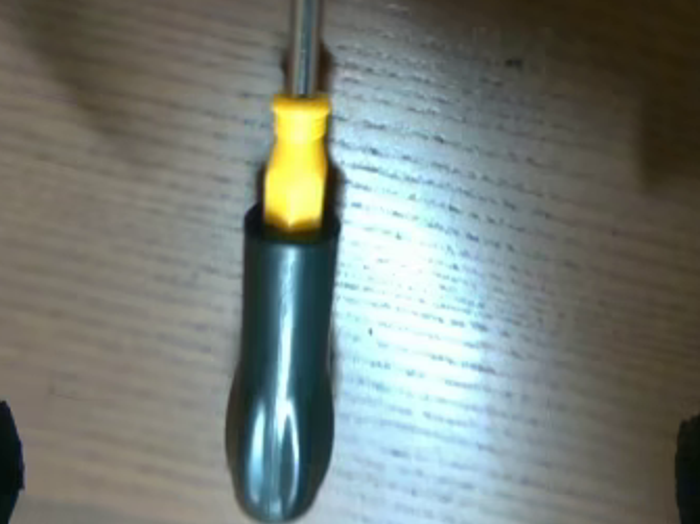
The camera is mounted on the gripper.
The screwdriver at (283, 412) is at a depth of 0.14 m.
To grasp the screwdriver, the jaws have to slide left.
